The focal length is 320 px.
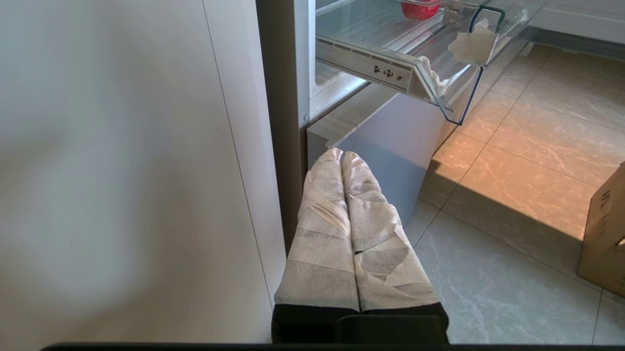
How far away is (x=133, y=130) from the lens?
0.298 metres

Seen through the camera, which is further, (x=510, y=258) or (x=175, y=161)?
(x=510, y=258)

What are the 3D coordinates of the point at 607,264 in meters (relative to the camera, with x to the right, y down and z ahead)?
(0.995, 0.293, 1.059)

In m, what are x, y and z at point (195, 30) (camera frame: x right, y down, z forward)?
(-0.107, -0.137, 0.300)

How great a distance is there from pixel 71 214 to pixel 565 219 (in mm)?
1674

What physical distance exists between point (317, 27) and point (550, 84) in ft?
7.518

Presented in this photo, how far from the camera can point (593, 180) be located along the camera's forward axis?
4.910 feet

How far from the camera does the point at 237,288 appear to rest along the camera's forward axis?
0.603 meters

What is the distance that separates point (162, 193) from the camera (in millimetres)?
360

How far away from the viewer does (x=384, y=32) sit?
0.623 meters

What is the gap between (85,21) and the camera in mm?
231

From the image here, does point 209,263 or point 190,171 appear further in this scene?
point 209,263

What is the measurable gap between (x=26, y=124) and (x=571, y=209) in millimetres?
1772

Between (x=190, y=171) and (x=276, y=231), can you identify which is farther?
(x=276, y=231)

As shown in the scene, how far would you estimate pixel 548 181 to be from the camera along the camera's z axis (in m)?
1.490

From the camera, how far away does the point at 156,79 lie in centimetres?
29.3

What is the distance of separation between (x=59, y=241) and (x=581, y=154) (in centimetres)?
210.1
